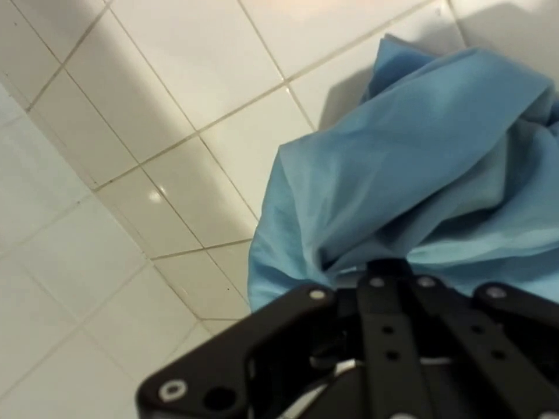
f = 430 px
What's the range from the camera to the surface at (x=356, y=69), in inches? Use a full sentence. Measured from the camera, the surface at (x=356, y=69) is 9.7 in away.
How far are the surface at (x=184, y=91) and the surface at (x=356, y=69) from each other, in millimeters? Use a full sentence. The Euclidean distance from the surface at (x=184, y=91) to the surface at (x=356, y=69) measures 151 mm.
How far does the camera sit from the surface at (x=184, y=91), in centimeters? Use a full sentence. The surface at (x=184, y=91) lies at roughly 34.0 cm from the camera.
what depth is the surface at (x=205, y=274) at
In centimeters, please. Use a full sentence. The depth of the surface at (x=205, y=274) is 51.4 cm.
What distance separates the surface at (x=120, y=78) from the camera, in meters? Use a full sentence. In this image, the depth of the surface at (x=120, y=78) is roughly 0.376 m.
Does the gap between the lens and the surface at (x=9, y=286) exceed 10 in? yes
